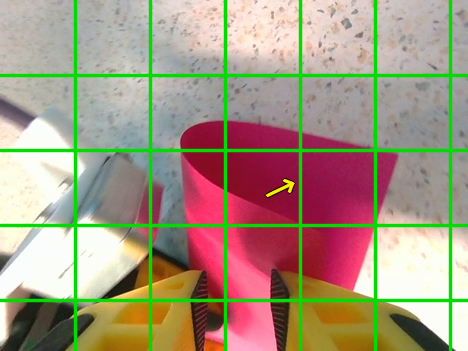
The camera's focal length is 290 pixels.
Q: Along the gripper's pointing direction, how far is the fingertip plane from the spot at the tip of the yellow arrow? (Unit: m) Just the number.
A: 0.052
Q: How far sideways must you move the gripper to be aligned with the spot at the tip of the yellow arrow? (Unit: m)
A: 0.025 to the right
